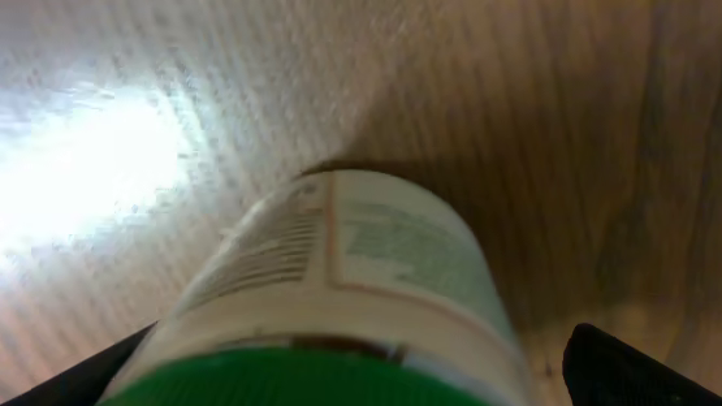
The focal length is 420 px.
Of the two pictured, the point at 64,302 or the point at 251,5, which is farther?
the point at 64,302

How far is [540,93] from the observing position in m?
0.092

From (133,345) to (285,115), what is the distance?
2.24 inches

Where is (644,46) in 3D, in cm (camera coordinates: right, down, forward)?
(5.9, -3.3, 8.6)

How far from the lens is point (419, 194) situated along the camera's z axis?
99 millimetres

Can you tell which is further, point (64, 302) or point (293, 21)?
point (64, 302)

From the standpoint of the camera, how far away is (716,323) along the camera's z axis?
0.112 meters

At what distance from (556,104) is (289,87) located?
60mm

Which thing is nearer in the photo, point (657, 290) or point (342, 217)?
point (342, 217)

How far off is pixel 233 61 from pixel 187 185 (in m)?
0.034

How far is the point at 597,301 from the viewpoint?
0.112m

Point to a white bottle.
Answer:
(337, 263)

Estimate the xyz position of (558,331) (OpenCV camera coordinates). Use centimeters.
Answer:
(5.5, 3.6, 11.7)

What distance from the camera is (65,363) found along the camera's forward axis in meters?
0.137

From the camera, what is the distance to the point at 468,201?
0.103 meters

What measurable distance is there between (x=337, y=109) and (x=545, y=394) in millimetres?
104

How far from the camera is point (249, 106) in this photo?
9.9 centimetres

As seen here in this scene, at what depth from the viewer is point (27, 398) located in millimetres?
62
